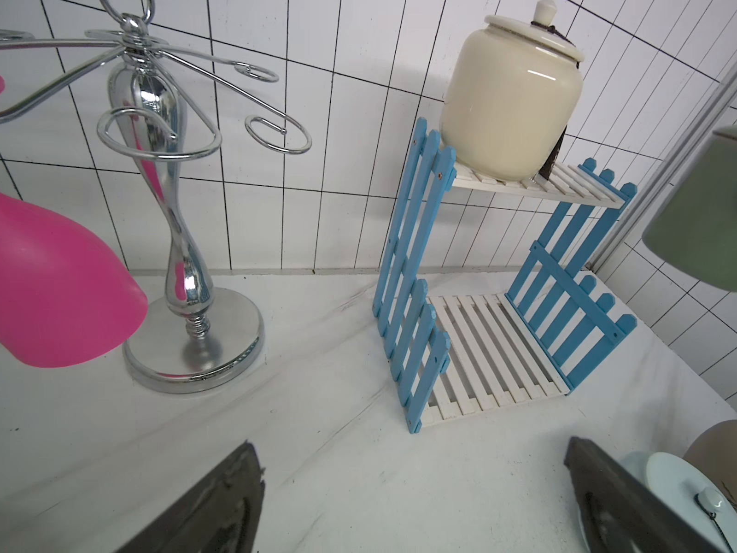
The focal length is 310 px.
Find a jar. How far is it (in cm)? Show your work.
Position in the image: (517, 81)
Edge pixels: (455, 66), (574, 106)
Apparent size = √((574 − 455)² + (106 − 66)²) = 126 px
Actual size ≈ 11.5 cm
Depth = focal length × actual size ÷ apparent size = 310 × 11.5 ÷ 126 = 28.3 cm
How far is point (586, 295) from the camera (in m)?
0.470
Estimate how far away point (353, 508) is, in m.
0.317
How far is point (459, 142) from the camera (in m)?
0.312
